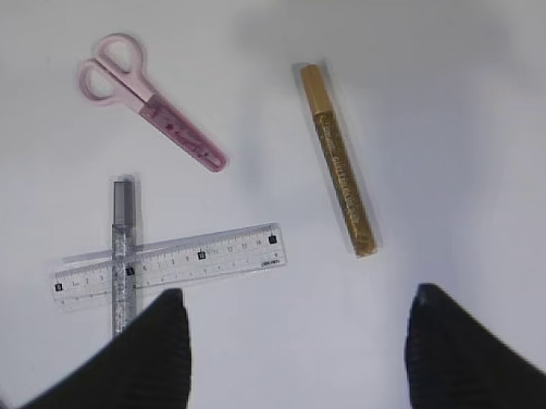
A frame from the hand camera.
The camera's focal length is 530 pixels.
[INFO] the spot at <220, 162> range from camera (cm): 37.3
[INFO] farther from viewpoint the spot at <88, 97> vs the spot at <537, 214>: spot at <88, 97>
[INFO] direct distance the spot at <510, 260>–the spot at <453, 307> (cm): 26.6
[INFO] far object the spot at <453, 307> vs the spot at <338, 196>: spot at <338, 196>
